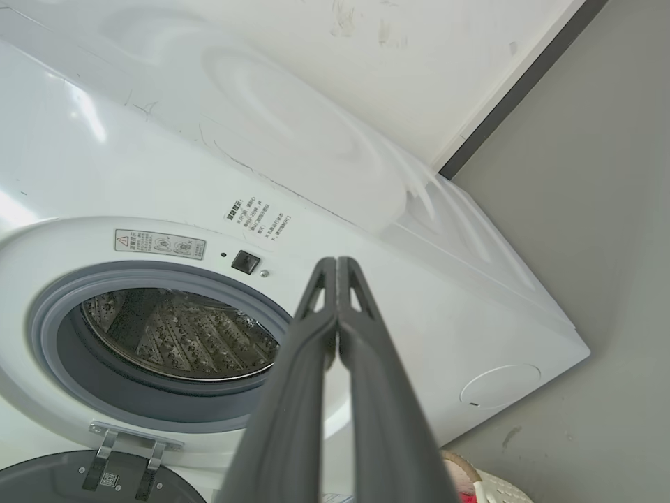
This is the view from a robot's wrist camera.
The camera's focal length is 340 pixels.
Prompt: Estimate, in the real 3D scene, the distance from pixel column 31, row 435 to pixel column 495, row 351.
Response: 67 centimetres.

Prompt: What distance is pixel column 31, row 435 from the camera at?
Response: 49 centimetres.

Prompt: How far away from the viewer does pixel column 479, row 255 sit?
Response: 47 centimetres.

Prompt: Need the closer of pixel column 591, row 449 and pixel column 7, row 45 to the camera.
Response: Pixel column 7, row 45.

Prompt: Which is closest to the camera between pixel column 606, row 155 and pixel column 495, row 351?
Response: Pixel column 495, row 351.

